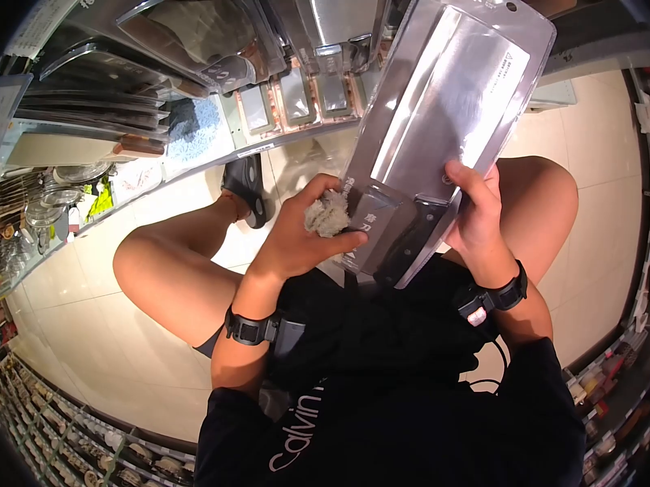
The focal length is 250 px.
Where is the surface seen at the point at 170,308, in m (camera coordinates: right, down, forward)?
(-0.198, 0.083, 0.269)

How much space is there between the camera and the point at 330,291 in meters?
0.412

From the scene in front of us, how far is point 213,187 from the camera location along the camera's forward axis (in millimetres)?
736

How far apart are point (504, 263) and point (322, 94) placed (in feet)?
1.580

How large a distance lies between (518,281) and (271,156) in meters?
0.683

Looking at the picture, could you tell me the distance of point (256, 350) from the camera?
28.0 centimetres

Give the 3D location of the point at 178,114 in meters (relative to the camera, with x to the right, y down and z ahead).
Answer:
(-0.375, -0.327, 0.495)

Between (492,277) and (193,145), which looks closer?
(492,277)

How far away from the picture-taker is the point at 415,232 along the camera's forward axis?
0.235 meters

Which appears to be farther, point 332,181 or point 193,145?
point 193,145

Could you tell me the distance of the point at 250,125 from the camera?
492 mm

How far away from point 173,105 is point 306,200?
54.2 centimetres

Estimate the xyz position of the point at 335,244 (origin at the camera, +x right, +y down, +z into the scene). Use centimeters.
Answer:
(1.1, 0.1, 24.3)

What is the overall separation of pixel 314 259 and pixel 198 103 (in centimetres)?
53.1

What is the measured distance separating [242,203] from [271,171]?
0.141 m

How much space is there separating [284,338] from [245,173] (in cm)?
49.1

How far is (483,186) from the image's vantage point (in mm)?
178

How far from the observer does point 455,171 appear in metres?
0.183

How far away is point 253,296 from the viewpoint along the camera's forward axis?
252 mm

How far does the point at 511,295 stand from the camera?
0.228 m
